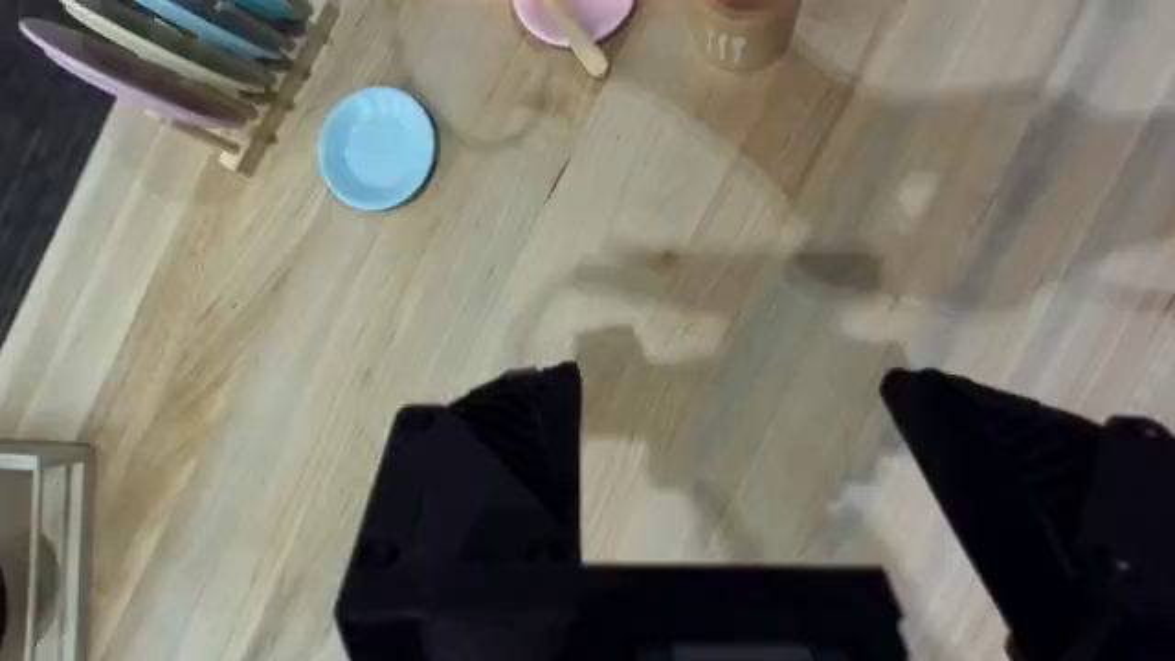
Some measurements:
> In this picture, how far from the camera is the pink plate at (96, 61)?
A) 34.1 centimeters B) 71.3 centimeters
A
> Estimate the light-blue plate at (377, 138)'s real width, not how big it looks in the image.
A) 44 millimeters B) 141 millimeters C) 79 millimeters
C
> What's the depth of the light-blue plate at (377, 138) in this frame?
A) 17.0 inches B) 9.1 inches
A
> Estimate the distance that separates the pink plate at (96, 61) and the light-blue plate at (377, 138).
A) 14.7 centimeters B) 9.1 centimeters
A
